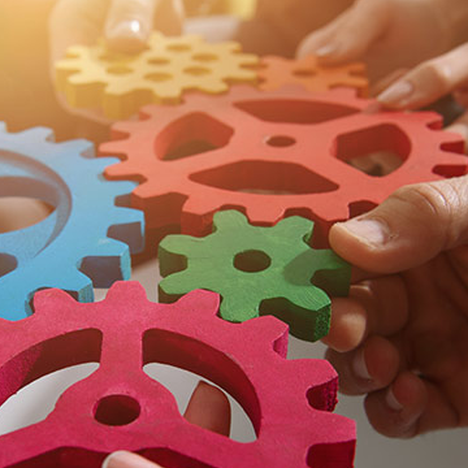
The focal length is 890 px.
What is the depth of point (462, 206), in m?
0.330
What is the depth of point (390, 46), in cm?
59.3
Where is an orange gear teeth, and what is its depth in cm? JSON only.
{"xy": [276, 156], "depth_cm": 40.7}
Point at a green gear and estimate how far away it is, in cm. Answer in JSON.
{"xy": [256, 271], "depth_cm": 34.6}
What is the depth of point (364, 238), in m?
0.324
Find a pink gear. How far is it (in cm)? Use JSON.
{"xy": [100, 427], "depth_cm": 27.7}
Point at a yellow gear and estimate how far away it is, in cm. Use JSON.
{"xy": [148, 73], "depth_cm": 50.5}
